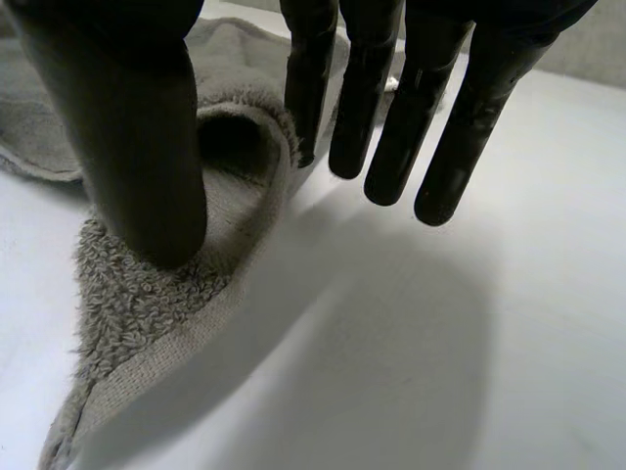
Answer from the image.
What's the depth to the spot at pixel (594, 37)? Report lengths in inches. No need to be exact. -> 21 inches
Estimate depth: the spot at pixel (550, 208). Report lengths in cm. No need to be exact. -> 37 centimetres
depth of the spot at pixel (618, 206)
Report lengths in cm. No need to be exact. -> 37 centimetres
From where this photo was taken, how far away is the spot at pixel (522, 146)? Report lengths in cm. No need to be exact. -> 44 centimetres
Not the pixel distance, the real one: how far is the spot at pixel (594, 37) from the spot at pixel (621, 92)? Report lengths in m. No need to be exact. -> 0.08 metres
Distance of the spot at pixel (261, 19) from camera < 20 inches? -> no
